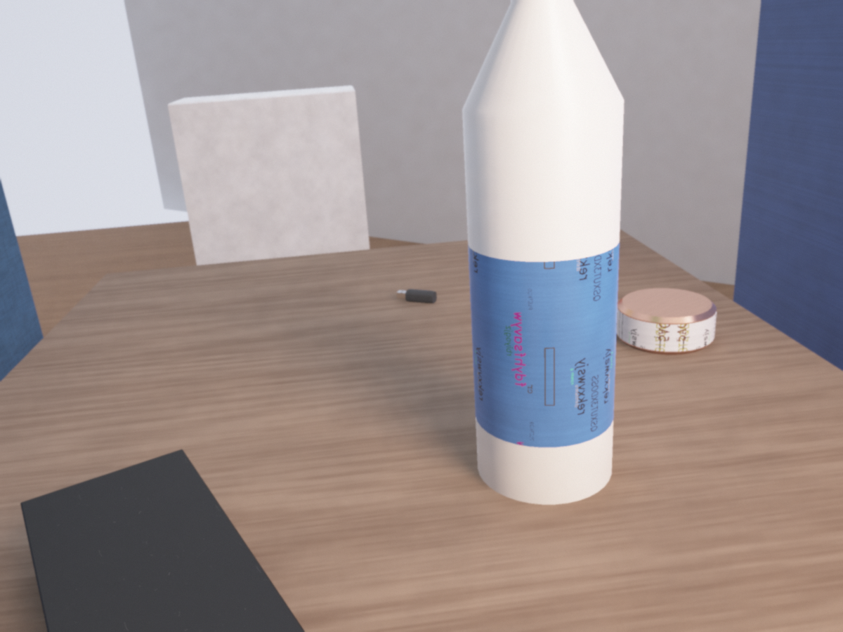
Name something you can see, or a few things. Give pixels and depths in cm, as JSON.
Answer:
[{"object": "can", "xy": [666, 321], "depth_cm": 62.2}]

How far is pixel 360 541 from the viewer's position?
0.425 metres

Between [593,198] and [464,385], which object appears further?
[464,385]

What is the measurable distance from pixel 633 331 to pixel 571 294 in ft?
0.874

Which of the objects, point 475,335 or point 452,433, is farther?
point 452,433

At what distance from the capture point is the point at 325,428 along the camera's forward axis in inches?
21.73

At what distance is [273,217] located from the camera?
2.032 metres

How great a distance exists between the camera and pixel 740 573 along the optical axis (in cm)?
38.0

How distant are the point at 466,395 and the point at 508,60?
290 mm

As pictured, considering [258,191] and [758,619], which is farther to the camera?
[258,191]

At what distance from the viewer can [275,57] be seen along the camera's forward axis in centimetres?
435.6

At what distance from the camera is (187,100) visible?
6.431 ft

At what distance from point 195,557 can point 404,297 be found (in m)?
0.487

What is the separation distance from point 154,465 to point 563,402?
0.242 m

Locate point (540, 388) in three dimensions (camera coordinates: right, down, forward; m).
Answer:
(0.068, 0.042, 0.418)

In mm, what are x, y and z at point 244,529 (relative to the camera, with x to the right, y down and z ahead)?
(-108, 130, 442)

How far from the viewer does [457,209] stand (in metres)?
3.916

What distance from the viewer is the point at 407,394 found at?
1.958 feet
